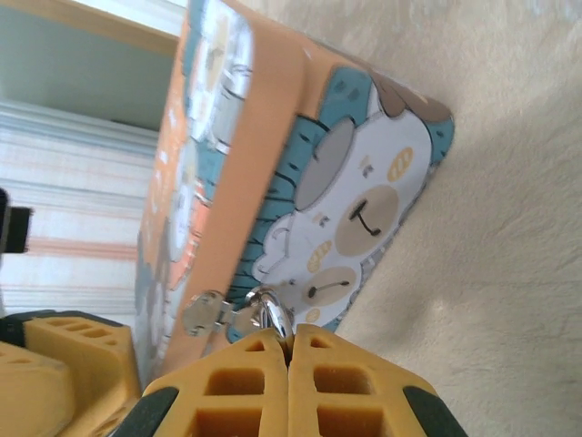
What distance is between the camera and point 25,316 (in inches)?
6.01

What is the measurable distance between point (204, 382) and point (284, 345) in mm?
21

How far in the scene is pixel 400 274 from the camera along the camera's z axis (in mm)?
127

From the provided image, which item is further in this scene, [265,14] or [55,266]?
[55,266]

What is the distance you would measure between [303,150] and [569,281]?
0.069m

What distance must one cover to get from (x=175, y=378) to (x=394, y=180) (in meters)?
0.081

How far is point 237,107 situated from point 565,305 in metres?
0.087

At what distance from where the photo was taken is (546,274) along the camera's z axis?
8.6 centimetres

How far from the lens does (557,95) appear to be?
3.49 inches

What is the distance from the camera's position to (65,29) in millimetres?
586

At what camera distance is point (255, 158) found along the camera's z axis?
0.084 m

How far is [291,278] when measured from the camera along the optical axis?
11.5 cm

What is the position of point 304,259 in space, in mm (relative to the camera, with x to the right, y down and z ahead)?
(5, 13, 113)

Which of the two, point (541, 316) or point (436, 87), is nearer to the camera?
point (541, 316)

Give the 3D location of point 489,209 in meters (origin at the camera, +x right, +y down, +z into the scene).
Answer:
(0.057, -0.002, 0.101)

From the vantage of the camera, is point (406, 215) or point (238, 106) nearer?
point (238, 106)

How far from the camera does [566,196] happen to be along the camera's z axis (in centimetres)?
8.4
